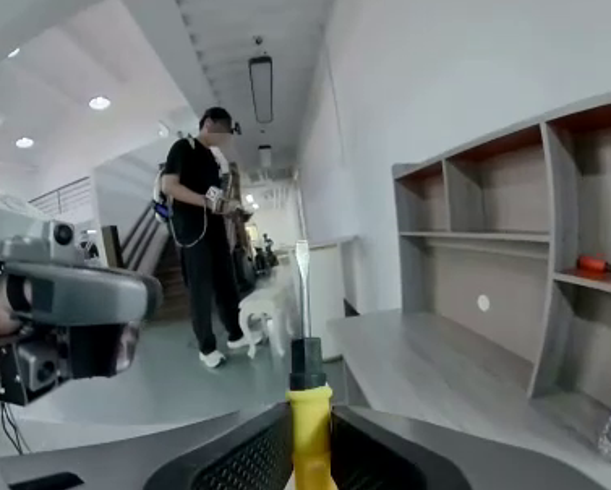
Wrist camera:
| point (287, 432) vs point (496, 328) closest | point (287, 432) |
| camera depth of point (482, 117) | 57.3 cm |
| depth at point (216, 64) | 196.0 cm |
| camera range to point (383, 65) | 105.8 cm |
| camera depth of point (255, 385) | 122.0 cm |
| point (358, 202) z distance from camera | 167.7 cm |
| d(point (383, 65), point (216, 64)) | 166.8 cm |
